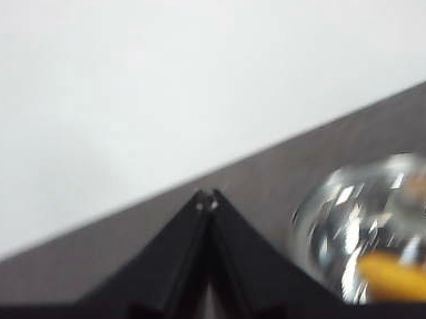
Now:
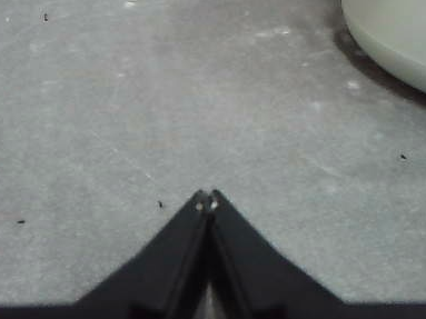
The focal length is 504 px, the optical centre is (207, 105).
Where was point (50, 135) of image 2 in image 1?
out of view
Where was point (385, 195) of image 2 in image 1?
out of view
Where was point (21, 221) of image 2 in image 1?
out of view
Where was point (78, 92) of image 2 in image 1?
out of view
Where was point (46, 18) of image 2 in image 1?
out of view
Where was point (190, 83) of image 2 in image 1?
out of view
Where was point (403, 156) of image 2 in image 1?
out of view
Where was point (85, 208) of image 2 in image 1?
out of view
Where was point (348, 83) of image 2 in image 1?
out of view
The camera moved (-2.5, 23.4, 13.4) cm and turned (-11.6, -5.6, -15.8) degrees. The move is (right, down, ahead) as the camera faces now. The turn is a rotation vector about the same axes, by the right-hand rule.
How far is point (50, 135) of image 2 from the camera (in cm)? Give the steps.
Match in image 1: out of view, so can't triangulate
Depth ≈ 32.0 cm
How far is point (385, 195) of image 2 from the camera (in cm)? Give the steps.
Match in image 1: out of view, so can't triangulate
Depth ≈ 27.6 cm
